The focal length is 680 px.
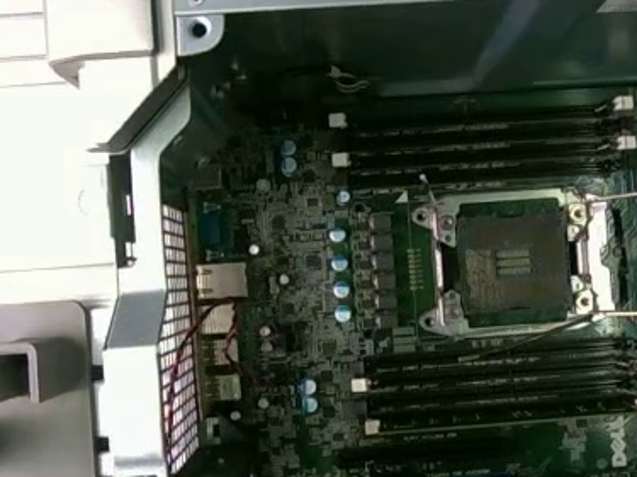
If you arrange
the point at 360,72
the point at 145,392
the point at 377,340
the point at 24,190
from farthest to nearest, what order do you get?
1. the point at 24,190
2. the point at 377,340
3. the point at 360,72
4. the point at 145,392

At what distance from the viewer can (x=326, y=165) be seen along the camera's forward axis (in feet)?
1.174

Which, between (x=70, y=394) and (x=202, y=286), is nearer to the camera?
(x=202, y=286)

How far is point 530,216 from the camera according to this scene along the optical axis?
35.1 centimetres

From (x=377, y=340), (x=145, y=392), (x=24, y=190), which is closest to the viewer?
(x=145, y=392)

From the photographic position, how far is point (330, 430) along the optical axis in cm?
35.1

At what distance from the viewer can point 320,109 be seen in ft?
1.173

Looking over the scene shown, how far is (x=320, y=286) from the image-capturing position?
1.166ft

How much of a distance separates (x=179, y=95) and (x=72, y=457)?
23.7cm

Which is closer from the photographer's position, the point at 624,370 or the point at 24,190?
the point at 624,370

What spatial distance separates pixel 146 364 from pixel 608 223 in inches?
9.96

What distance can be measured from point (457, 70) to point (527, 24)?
0.062m

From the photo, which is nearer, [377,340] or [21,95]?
[377,340]

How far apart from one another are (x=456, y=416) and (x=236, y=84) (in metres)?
0.198

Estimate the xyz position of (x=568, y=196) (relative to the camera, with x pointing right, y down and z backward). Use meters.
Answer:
(0.133, -0.023, -0.352)

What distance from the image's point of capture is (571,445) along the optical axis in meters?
0.346

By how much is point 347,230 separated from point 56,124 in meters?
0.172

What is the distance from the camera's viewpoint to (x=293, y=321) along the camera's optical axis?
13.97 inches

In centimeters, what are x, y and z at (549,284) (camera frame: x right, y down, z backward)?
(12.2, 2.4, -34.8)

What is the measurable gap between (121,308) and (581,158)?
0.826ft

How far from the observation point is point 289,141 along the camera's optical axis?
355 mm

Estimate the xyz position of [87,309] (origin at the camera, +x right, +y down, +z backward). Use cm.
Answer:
(-12.7, 4.0, -37.7)

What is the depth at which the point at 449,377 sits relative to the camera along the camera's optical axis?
0.348 meters
